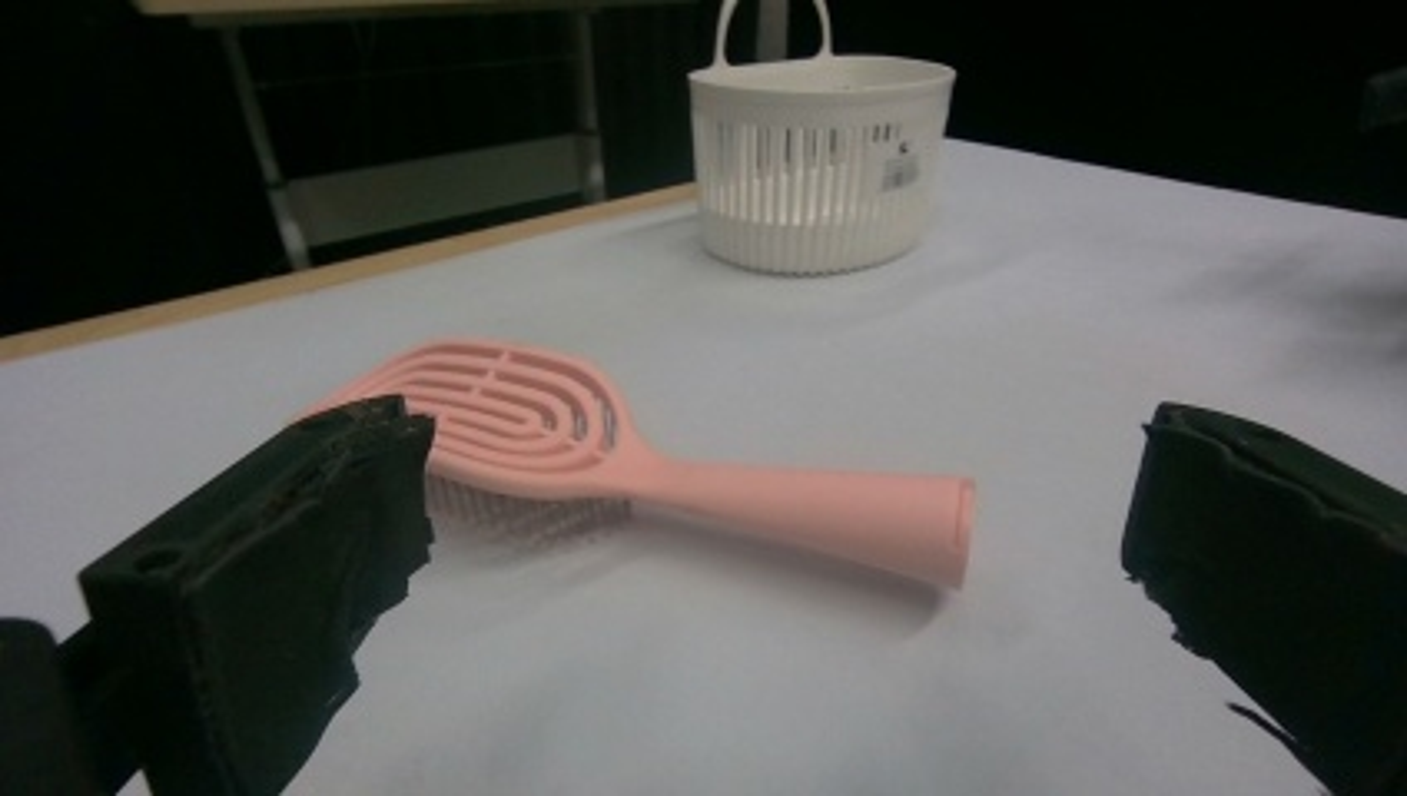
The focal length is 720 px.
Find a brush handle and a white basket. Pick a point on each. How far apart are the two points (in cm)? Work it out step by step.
Brush handle: at (887, 522), depth ≈ 19.4 cm
White basket: at (817, 127), depth ≈ 36.8 cm
Offset across the image ≈ 17.2 cm
Depth offset = 36.8 − 19.4 = 17.4 cm
Straight-line distance = √(offset across the image² + depth offset²) = √(17.2² + 17.4²) = 24.5 cm
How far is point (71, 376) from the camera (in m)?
0.327
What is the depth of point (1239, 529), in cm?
7.5
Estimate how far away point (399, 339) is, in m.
0.357
